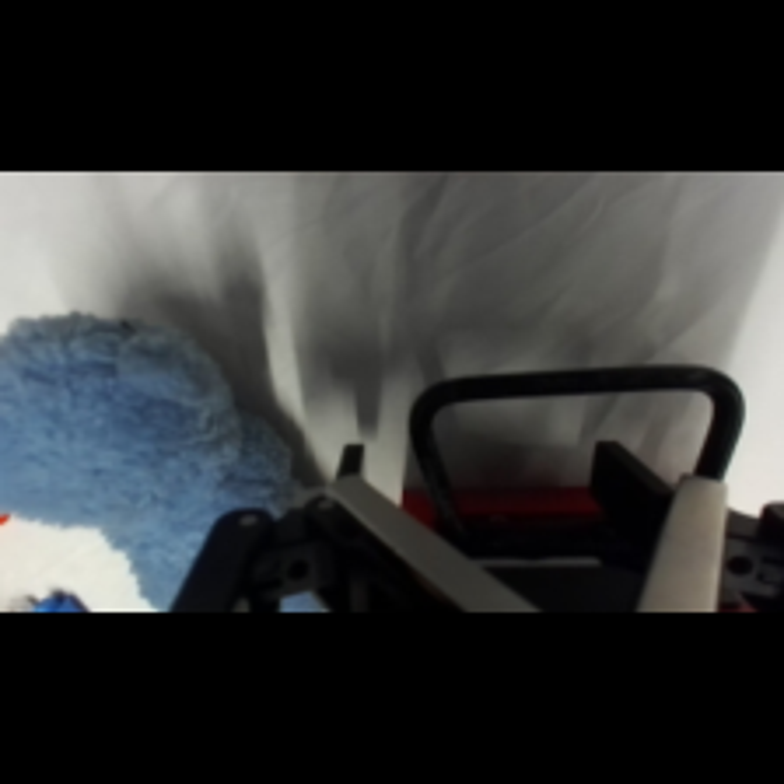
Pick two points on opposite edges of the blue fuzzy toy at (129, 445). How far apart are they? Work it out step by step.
Physical size: about 5.9 cm
Endpoints: (82, 522), (193, 343)
Size in the image = sqrt((193 - 82)^2 + (522 - 343)^2) = 211 px
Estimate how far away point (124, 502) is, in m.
0.12
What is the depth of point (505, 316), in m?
0.15
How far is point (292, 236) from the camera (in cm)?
14.2
